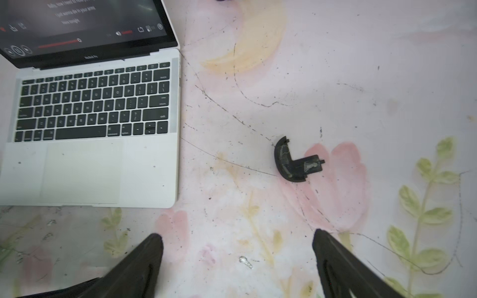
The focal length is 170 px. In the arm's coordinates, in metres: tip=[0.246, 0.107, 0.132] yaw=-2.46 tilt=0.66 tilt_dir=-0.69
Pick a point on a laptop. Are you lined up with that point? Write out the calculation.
Laptop: at (92, 150)
Going straight down, the gripper lands at: (251, 207)
Gap right in the picture ~ -0.238 m
Gap up in the picture ~ 0.069 m
Picture right, in the arm's axes = (cos(yaw), sin(yaw)) = (cos(-2.46), sin(-2.46)) = (-0.777, -0.630)
Picture up, in the arm's axes = (-sin(yaw), cos(yaw)) = (0.630, -0.777)
Move = gap right * picture right + gap up * picture up = -0.238 * (-0.777, -0.630) + 0.069 * (0.630, -0.777) = (0.228, 0.096) m
Target = tip + move = (0.246, 0.107) + (0.228, 0.096) = (0.474, 0.203) m
Distance to move = sqrt(0.228**2 + 0.096**2) = 0.247 m
Lined up (within 0.02 m)? 0.247 >= 0.02, so no
